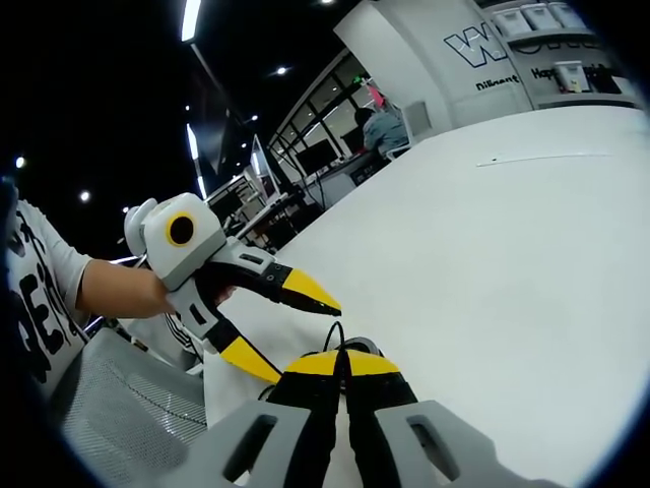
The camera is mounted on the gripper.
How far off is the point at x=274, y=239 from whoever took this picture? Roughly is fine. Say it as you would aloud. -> three thousand four hundred six millimetres
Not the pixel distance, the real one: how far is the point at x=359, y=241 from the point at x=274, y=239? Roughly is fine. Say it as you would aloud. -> three thousand two hundred thirty-one millimetres
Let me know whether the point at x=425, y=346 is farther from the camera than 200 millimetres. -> no
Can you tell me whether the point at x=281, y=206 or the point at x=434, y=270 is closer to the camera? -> the point at x=434, y=270
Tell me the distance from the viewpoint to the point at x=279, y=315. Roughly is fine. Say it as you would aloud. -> two hundred eighty-one millimetres
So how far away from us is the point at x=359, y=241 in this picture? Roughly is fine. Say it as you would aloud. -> three hundred forty millimetres
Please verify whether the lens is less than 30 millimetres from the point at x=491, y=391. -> no
